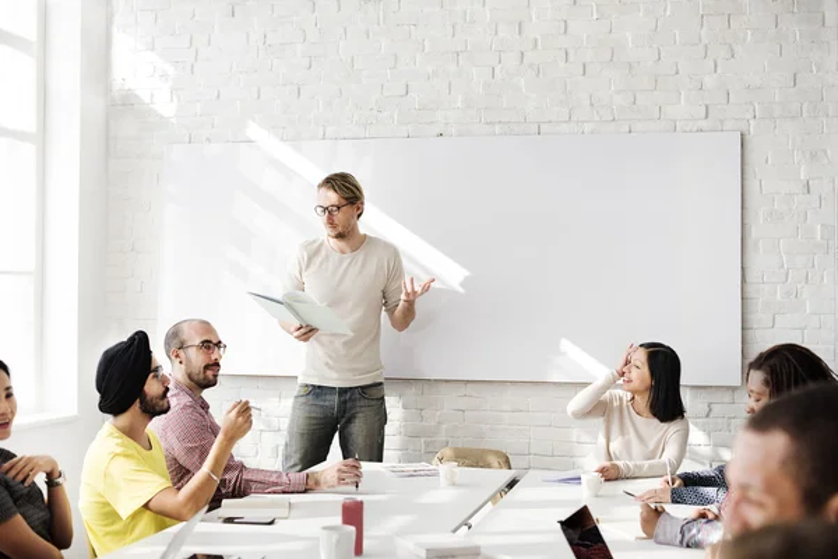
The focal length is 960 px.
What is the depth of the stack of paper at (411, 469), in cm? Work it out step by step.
Edge pixels: (386, 471), (438, 469)
Actual span ~ 20.3 cm
Span in the image = sqrt((438 - 386)**2 + (471 - 469)**2) = 52 px
Distance from the camera = focal length * actual span / span in the image = 960 * 20.3 / 52 = 374.8 cm
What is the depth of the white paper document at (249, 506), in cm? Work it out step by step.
Edge pixels: (217, 509), (289, 509)
Actual span ~ 22.3 cm
Span in the image = 289 - 217 = 72 px
Distance from the camera = focal length * actual span / span in the image = 960 * 22.3 / 72 = 297.3 cm
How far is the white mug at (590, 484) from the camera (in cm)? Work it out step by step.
Edge pixels: (592, 471), (592, 497)
Actual span ~ 8.9 cm
Span in the image = 497 - 471 = 26 px
Distance from the camera = focal length * actual span / span in the image = 960 * 8.9 / 26 = 328.6 cm
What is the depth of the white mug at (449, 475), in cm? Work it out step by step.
Edge pixels: (448, 461), (448, 486)
Actual span ~ 9.0 cm
Span in the image = 486 - 461 = 25 px
Distance from the camera = focal length * actual span / span in the image = 960 * 9.0 / 25 = 345.6 cm
